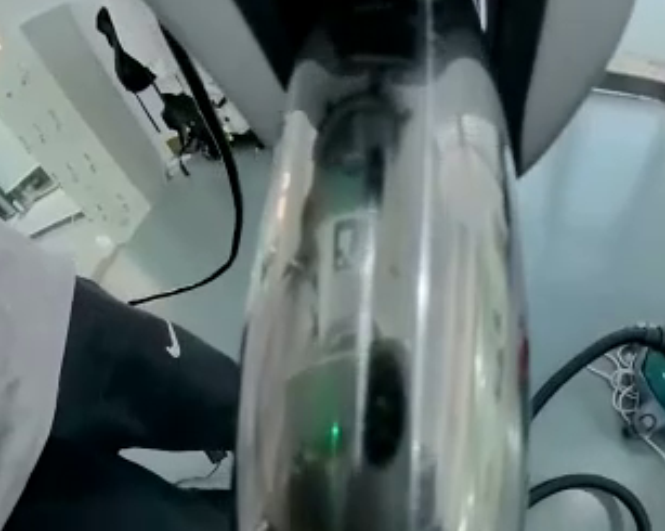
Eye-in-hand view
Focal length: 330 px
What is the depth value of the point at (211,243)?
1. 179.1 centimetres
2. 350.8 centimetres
1
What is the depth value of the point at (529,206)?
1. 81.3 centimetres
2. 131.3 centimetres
2
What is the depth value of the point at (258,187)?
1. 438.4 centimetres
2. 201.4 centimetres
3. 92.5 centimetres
2
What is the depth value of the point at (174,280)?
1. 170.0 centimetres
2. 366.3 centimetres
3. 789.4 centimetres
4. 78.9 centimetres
1
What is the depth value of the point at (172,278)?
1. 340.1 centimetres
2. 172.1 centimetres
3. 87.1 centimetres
2
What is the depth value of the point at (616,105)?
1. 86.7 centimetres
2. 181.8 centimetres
2
